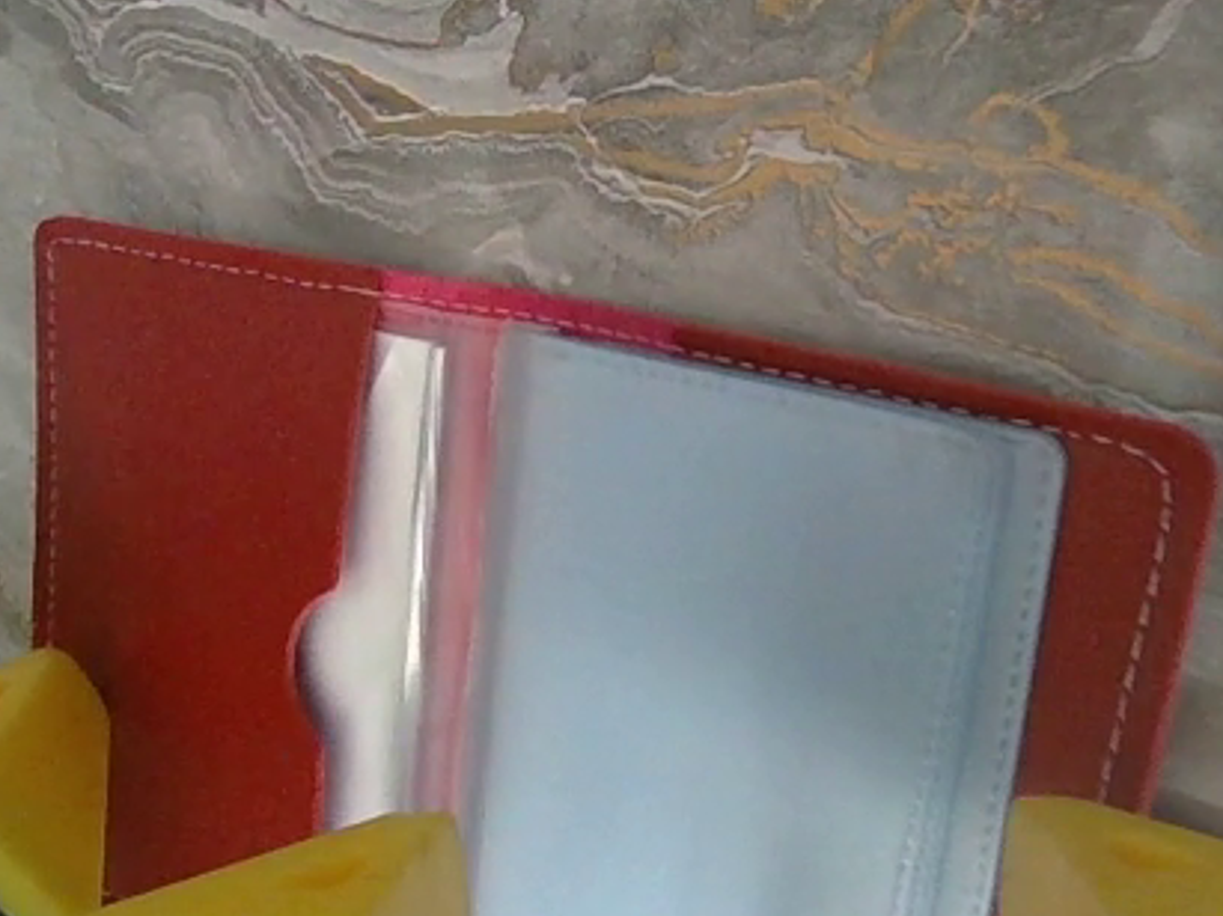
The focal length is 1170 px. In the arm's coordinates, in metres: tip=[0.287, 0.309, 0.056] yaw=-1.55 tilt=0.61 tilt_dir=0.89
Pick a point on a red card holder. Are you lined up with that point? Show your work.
Red card holder: at (197, 361)
Where the gripper would land if lowered vertically: (881, 734)
Error right in the picture: about -0.096 m
Error up in the picture: about 0.040 m
Picture right, in the arm's axes = (cos(yaw), sin(yaw)) = (cos(-1.55), sin(-1.55)) = (0.021, -1.000)
Picture up, in the arm's axes = (-sin(yaw), cos(yaw)) = (1.000, 0.021)
Move = error right * picture right + error up * picture up = -0.096 * (0.021, -1.000) + 0.040 * (1.000, 0.021) = (0.038, 0.097) m
Goal = tip + move = (0.287, 0.309) + (0.038, 0.097) = (0.325, 0.406) m
Distance to move = sqrt(0.038^2 + 0.097^2) = 0.104 m
Lined up (within 0.02 m)? 0.104 >= 0.02, so no
